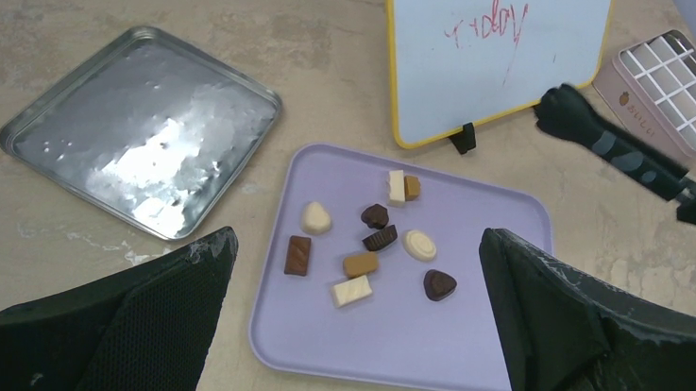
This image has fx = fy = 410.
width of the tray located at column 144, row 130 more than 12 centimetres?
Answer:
yes
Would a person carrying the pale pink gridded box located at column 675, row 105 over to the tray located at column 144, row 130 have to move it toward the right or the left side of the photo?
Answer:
left
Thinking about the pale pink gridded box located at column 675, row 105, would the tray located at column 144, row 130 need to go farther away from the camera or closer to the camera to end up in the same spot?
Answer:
farther
